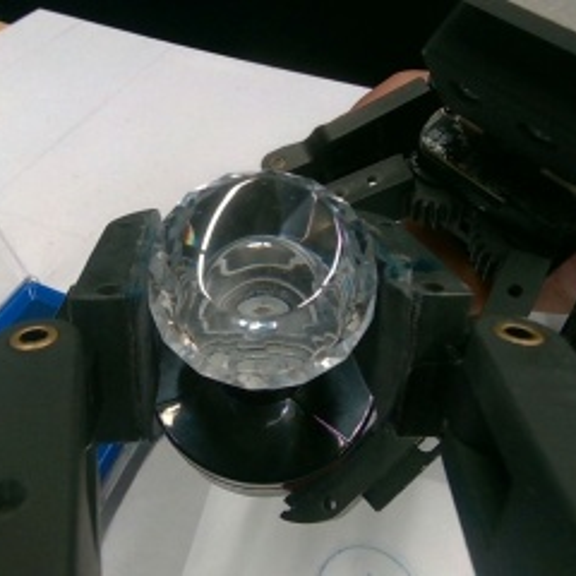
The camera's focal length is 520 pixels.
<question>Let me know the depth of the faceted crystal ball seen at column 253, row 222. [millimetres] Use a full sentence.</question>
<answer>In this image, the depth of the faceted crystal ball seen at column 253, row 222 is roughly 102 millimetres.</answer>
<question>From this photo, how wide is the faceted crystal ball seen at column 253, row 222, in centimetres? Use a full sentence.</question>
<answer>A gripper closing on the faceted crystal ball seen at column 253, row 222 needs an opening of about 3.9 centimetres.</answer>
